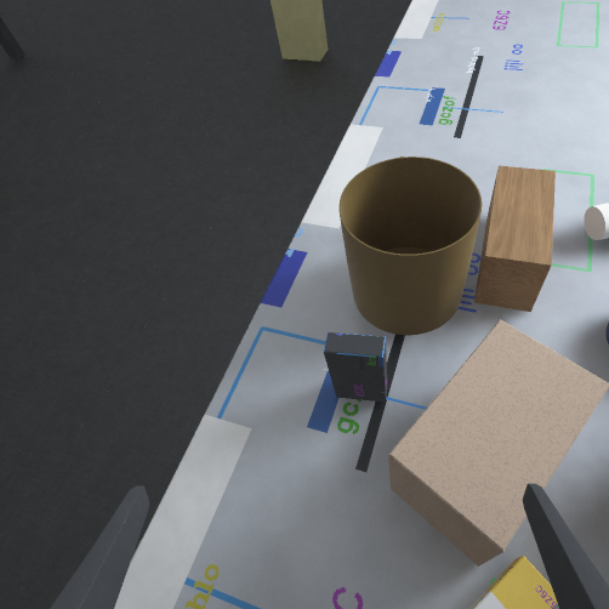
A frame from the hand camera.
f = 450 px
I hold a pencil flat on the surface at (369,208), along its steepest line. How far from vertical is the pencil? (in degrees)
1°
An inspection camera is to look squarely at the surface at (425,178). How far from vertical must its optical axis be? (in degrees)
90°
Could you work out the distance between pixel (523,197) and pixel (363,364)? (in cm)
19.7 centimetres
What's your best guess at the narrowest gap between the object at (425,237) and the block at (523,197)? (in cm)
0.9 centimetres
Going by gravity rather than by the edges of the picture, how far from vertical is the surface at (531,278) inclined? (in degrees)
0°
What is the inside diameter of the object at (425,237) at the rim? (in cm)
9.7 centimetres
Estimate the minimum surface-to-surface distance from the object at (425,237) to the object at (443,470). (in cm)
5.1 centimetres
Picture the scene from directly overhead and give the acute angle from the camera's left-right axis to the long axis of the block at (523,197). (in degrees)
71°
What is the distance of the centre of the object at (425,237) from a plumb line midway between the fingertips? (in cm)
21.7 centimetres
